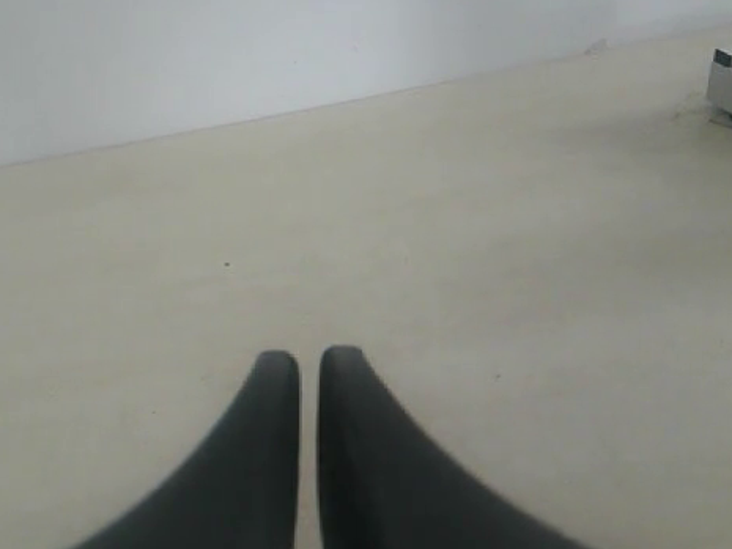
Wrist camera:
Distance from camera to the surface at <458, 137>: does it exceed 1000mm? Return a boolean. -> False
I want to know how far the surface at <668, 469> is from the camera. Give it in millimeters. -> Roughly 335mm
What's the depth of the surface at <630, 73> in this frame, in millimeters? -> Roughly 685mm
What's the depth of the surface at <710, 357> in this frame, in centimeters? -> Roughly 38.7cm
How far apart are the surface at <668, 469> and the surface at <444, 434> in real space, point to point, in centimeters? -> Roughly 9.1cm
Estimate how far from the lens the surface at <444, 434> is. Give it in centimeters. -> Roughly 36.0cm
